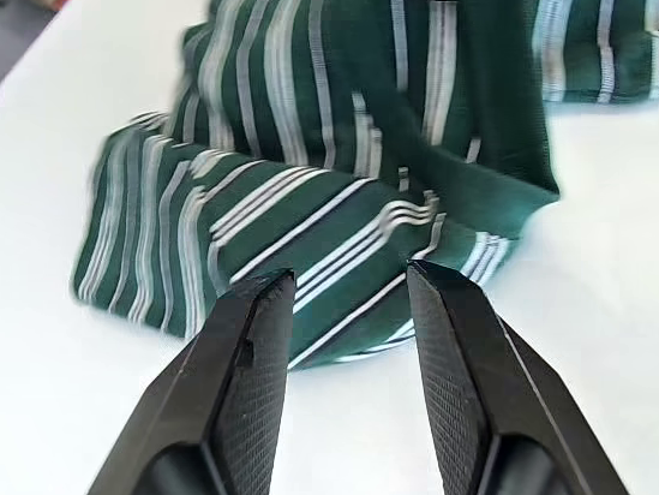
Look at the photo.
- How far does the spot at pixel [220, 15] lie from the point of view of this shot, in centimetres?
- 25.9 centimetres
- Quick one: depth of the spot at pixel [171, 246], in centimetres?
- 20.8 centimetres
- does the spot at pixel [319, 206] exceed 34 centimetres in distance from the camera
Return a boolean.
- false
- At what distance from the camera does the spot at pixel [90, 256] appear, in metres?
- 0.247 metres
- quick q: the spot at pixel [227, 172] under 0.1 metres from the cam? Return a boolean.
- false
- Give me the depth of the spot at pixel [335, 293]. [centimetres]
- 16.2 centimetres
